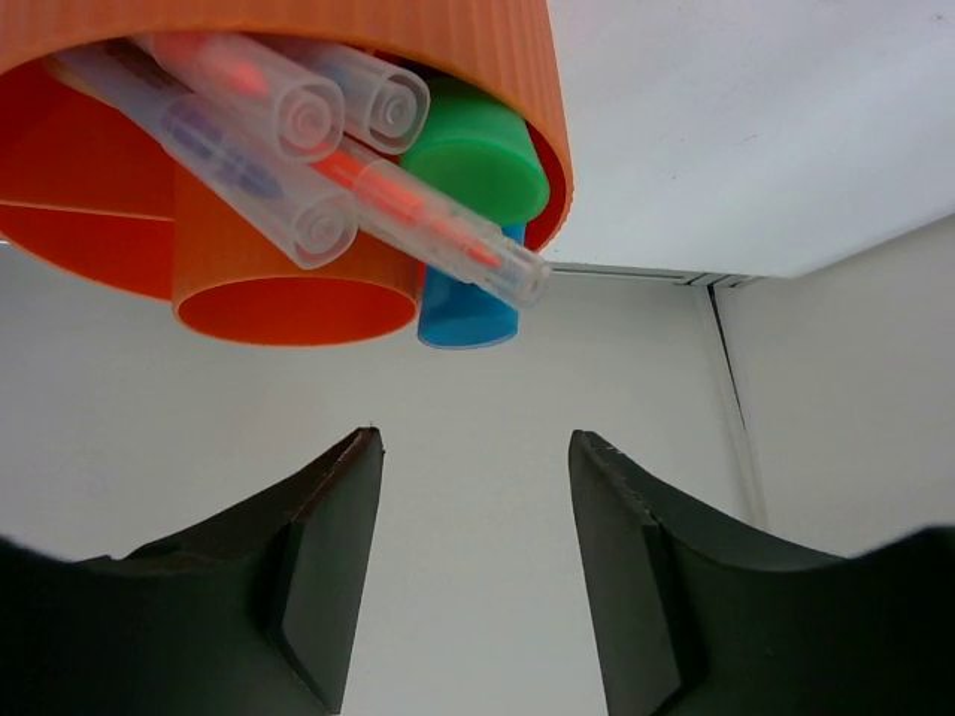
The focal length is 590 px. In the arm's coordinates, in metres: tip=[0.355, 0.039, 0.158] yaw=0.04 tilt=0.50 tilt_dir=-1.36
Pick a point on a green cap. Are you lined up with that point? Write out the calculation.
Green cap: at (475, 157)
Where the gripper would land: above the picture
Offset right in the picture ≈ 0.007 m
Offset up in the picture ≈ 0.051 m, ignoring height (the point only appears below the landing spot because of the viewpoint)
Picture right, in the arm's axes = (cos(yaw), sin(yaw)) = (cos(0.04), sin(0.04)) = (0.999, 0.040)
Picture up, in the arm's axes = (-sin(yaw), cos(yaw)) = (-0.040, 0.999)
Move = offset right × picture right + offset up × picture up = 0.007 × (0.999, 0.040) + 0.051 × (-0.040, 0.999) = (0.005, 0.051) m
Goal = tip + move = (0.355, 0.039) + (0.005, 0.051) = (0.360, 0.090) m
Length of the move = √(0.005² + 0.051²) = 0.051 m
Lined up (within 0.02 m)? 0.051 ≥ 0.02, so no
